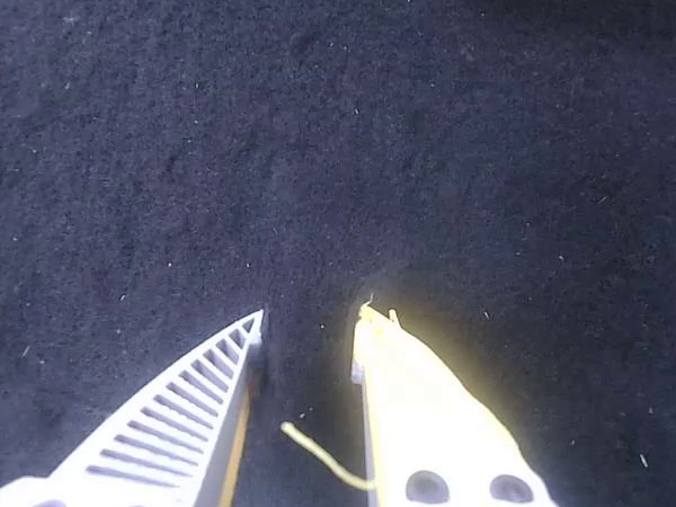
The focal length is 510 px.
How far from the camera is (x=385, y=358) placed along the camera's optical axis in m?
0.11

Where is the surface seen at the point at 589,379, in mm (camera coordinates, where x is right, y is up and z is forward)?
(73, -36, 151)

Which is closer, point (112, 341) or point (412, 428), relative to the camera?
point (412, 428)

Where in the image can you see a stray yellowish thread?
(322, 456)

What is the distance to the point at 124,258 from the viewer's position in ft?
0.54

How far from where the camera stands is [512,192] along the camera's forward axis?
166 millimetres

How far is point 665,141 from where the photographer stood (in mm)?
170

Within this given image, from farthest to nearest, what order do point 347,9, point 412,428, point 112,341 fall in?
point 347,9 > point 112,341 > point 412,428

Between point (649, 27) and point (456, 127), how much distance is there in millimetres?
78

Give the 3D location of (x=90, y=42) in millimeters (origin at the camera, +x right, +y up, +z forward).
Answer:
(-90, 77, 185)

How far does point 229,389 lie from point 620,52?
0.17 metres

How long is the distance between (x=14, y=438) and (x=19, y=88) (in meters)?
0.12

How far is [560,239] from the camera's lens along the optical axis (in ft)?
0.53

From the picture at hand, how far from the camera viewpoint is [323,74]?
0.587ft

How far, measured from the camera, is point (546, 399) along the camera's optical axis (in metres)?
0.15

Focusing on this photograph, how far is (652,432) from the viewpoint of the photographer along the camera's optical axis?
14.7cm

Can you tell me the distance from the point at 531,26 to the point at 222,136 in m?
0.11

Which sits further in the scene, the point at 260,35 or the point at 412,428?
the point at 260,35
